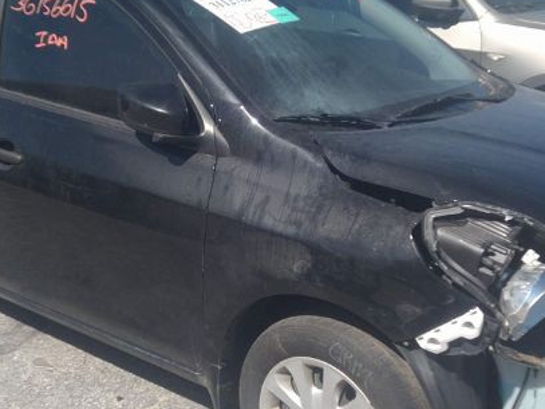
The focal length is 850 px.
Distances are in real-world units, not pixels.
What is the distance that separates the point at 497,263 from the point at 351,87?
3.66 ft

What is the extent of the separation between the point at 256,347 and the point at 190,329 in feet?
0.96

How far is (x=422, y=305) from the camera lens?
230cm

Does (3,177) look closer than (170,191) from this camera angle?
No

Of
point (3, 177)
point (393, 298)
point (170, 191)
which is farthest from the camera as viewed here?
point (3, 177)

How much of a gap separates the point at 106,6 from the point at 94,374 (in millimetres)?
1577

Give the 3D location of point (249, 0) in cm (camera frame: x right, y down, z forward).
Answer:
(-9, -79, 333)

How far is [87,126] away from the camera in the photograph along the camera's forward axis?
314 centimetres

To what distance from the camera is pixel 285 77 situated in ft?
9.89

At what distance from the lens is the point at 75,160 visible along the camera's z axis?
3137 millimetres

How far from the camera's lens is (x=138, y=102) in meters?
2.75

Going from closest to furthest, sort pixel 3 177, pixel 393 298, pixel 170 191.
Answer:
1. pixel 393 298
2. pixel 170 191
3. pixel 3 177

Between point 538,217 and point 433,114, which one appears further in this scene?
point 433,114

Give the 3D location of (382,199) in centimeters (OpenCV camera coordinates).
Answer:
(32, -2, 249)

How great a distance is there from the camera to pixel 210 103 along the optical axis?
9.31 ft

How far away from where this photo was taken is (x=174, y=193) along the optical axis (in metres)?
2.86

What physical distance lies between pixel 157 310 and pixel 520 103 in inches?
66.7

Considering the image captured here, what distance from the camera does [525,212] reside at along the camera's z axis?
7.95 ft

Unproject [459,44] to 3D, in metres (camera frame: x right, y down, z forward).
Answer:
(1.33, -1.13, 6.06)

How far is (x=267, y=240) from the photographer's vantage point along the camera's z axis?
2.62 metres

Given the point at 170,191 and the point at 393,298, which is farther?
the point at 170,191

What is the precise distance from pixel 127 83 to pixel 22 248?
905 mm

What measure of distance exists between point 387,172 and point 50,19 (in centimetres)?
161
